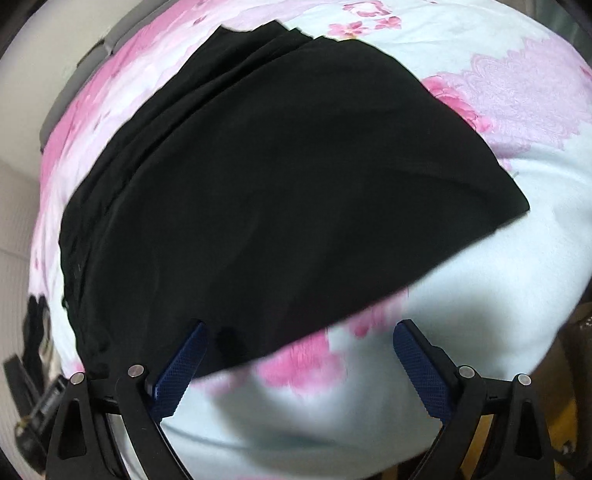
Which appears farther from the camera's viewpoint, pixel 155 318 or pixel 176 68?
pixel 176 68

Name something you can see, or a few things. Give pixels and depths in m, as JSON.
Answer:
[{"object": "pale blue bedspread", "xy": [470, 279], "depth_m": 0.098}, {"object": "black pants", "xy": [280, 187], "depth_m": 0.146}]

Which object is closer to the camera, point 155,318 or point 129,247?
point 155,318

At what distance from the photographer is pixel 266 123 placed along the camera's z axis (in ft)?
0.546

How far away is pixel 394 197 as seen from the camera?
122 millimetres

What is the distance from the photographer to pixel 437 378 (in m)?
0.062

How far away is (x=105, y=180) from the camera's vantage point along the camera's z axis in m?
0.236

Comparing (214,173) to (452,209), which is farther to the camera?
(214,173)

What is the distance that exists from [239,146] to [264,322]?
126mm

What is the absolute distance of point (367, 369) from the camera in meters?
0.100

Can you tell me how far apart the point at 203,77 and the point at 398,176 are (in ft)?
0.827

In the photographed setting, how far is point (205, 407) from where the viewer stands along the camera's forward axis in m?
0.118

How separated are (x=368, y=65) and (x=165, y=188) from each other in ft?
0.659

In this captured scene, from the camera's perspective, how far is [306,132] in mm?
155

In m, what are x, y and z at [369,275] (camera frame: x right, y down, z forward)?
(0.037, 0.018, 0.115)

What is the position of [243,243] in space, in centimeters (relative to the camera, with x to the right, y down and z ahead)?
(-3.2, 0.2, 14.2)

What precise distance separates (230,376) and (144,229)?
0.455 ft

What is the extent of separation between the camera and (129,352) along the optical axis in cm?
15.9
